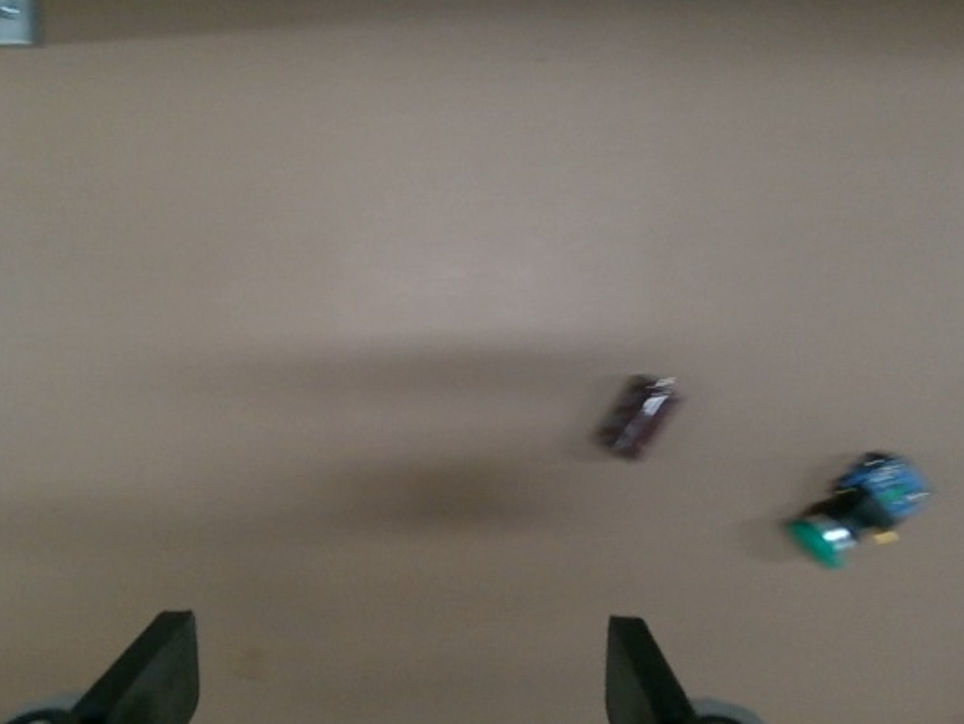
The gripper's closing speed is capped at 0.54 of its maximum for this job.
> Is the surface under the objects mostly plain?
Yes, it is a mostly plain beige-brown surface.
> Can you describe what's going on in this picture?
Two dark gripper fingers reach in from the bottom edge over a plain beige-brown surface. On the right lie a small dark, shiny item and a part with a green end and a blue section, both a little blurry. A bit of something pale and metallic-looking peeks in at the top left corner.
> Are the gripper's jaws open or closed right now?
The gripper is open, with a wide gap between its two dark fingers.
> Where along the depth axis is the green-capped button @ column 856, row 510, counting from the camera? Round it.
approx. 0.44 meters
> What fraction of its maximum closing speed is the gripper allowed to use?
It may use up to 0.54 of its maximum closing speed.
